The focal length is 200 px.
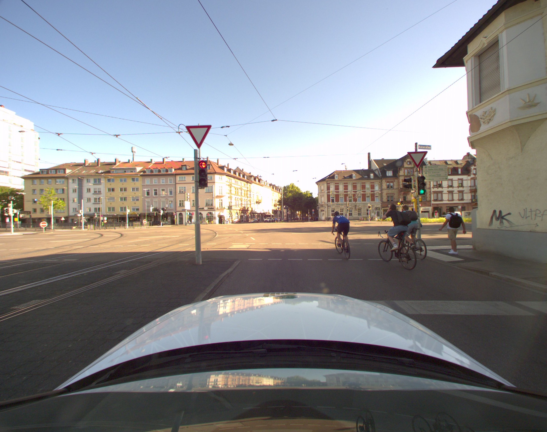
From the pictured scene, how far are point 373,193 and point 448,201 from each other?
20887 mm

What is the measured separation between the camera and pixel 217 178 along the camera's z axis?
58.2m

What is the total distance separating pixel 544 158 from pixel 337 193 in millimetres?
52927

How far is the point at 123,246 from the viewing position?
10.8 m

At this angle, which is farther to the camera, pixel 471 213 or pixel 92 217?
pixel 92 217

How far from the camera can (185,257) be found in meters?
7.30

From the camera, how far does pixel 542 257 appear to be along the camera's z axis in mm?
5686

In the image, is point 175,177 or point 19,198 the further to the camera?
point 19,198

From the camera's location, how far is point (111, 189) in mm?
61387

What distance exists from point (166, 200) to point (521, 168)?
214ft

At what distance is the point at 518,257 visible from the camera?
245 inches

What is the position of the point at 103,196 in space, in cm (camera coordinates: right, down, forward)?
(-4975, -527, 5846)

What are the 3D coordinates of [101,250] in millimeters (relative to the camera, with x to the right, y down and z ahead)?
(-8092, 1626, 9431)

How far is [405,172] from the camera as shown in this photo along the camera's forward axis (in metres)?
56.5

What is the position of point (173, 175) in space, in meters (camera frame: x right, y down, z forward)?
(-29.30, -11.02, 58.09)

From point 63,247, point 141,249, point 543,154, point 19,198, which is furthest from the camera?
point 19,198

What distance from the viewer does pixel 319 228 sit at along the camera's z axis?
22.5m

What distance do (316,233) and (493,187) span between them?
10.4 metres

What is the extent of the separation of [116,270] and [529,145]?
12.3 m

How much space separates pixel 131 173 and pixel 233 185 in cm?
2866

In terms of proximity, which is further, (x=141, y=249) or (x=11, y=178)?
(x=11, y=178)

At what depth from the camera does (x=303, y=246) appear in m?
9.97

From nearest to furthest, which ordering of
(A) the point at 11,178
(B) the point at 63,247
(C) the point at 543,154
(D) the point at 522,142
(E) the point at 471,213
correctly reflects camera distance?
(C) the point at 543,154, (D) the point at 522,142, (E) the point at 471,213, (B) the point at 63,247, (A) the point at 11,178
